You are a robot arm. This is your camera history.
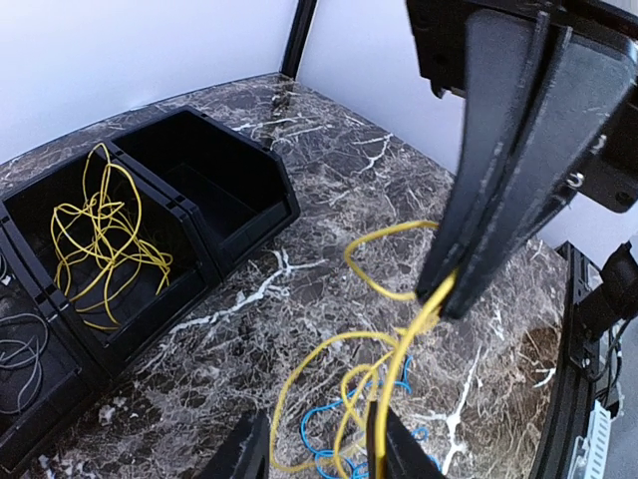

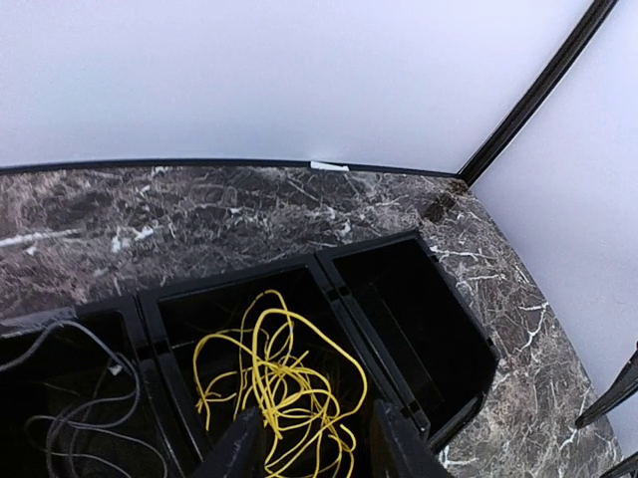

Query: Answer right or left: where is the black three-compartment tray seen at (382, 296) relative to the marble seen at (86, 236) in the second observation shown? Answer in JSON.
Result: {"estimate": "right"}
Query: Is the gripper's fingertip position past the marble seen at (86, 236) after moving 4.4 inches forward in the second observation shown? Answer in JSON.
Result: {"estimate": false}
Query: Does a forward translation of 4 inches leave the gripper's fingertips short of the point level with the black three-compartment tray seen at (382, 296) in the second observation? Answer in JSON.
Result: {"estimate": true}
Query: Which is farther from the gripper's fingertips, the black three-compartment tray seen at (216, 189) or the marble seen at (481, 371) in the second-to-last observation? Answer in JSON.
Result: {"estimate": "black three-compartment tray"}
